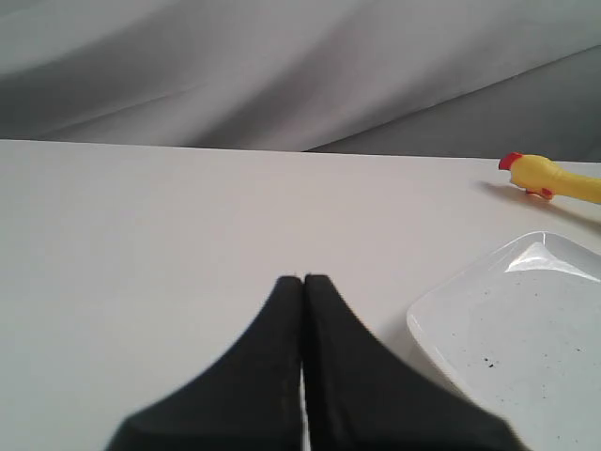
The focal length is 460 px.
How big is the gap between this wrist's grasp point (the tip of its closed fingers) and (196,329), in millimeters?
260

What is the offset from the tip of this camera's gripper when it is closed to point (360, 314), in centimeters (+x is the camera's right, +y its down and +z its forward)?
(4.8, 5.7, 25.4)

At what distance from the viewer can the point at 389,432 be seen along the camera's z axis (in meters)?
0.051

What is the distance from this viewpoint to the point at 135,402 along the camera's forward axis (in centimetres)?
30.2

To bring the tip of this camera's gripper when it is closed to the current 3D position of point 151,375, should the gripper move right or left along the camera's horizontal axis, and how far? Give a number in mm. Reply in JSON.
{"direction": "left", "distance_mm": 103}

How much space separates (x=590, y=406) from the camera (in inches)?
11.78

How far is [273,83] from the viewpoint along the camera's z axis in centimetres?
79.0

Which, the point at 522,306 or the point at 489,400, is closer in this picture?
the point at 489,400

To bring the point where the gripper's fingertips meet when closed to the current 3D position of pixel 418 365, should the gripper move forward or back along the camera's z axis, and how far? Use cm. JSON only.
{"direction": "forward", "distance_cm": 21.0}

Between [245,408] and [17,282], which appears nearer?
[245,408]

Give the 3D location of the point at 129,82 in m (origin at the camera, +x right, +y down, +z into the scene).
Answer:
(-0.288, -0.208, 0.792)

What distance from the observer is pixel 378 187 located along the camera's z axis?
0.564 m

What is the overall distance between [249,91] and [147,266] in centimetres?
45.4

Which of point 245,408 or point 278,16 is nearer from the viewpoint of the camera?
point 245,408

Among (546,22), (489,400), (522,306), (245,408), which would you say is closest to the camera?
(245,408)

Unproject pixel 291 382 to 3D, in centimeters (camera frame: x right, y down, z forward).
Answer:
(-0.1, 3.0, 7.9)

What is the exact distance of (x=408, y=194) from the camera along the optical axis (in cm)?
54.9

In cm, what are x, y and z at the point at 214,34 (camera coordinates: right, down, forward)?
(-13.5, -27.3, 74.6)

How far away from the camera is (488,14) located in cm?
71.9

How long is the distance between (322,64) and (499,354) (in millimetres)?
562

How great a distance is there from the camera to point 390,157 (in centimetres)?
64.4

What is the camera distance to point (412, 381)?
2.65 inches

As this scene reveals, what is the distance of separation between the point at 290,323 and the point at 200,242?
37.9 centimetres

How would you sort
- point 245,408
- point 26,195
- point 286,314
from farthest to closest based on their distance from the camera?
1. point 26,195
2. point 286,314
3. point 245,408

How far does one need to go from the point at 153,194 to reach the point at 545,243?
16.47 inches

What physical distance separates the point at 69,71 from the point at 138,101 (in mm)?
118

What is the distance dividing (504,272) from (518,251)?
38 millimetres
